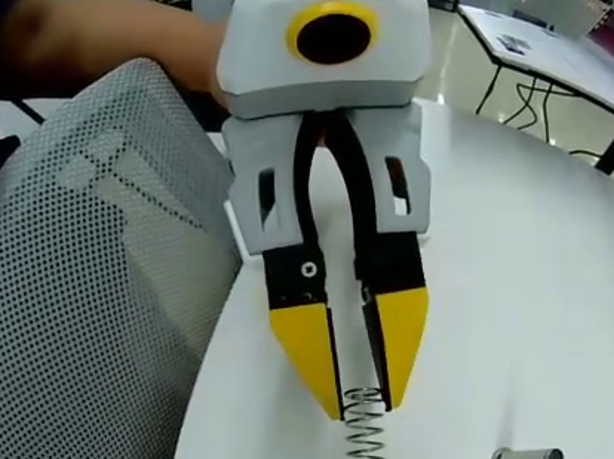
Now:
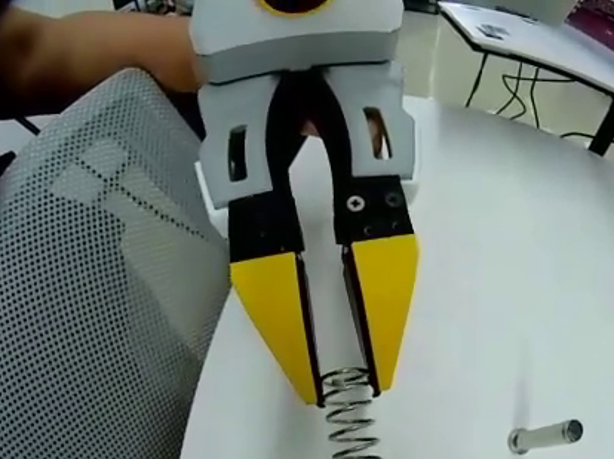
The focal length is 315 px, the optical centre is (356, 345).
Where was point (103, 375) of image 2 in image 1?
[100, 367]
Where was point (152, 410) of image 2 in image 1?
[146, 403]
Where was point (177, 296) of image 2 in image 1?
[177, 290]
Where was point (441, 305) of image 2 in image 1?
[438, 319]
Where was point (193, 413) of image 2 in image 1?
[188, 409]
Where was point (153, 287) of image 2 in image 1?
[154, 280]
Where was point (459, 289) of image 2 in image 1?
[457, 304]
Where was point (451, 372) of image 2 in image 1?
[443, 386]
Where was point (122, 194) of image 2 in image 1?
[127, 184]
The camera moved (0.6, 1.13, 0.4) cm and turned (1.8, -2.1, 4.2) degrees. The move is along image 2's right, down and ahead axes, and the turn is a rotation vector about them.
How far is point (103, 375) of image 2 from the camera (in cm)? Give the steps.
Same point in image 1: (100, 367)
Lens distortion: too large to triangulate
Depth by eye ≈ 15.2 cm
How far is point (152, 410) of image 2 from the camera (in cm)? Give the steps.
Same point in image 1: (146, 403)
Lens distortion: too large to triangulate
Depth by eye ≈ 18.7 cm
